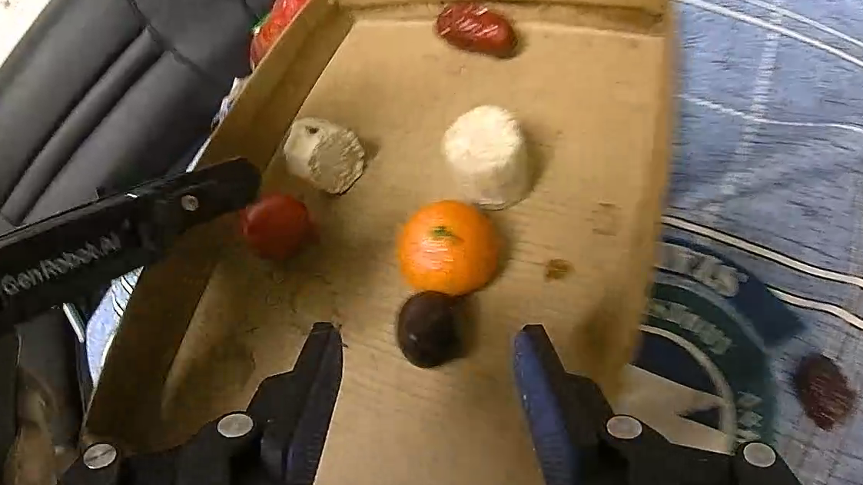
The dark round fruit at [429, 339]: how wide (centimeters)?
2.1 cm

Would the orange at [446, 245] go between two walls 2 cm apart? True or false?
False

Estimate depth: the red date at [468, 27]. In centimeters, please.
22.6 cm

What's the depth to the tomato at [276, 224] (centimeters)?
20.2 cm

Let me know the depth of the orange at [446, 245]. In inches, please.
6.4 in

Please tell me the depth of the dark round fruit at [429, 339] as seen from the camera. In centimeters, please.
15.5 cm

